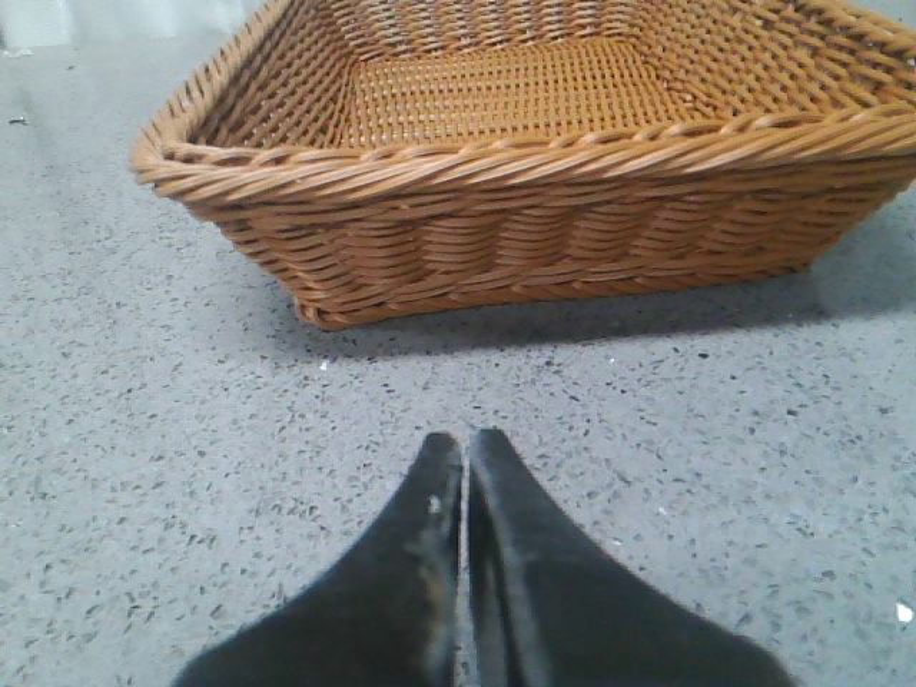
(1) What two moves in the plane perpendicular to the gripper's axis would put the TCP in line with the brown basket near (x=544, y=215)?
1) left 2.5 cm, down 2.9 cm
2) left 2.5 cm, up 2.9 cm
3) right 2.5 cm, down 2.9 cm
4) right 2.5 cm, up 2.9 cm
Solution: 4
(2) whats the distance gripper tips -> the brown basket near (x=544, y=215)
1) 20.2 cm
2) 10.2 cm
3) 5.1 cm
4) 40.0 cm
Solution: 2
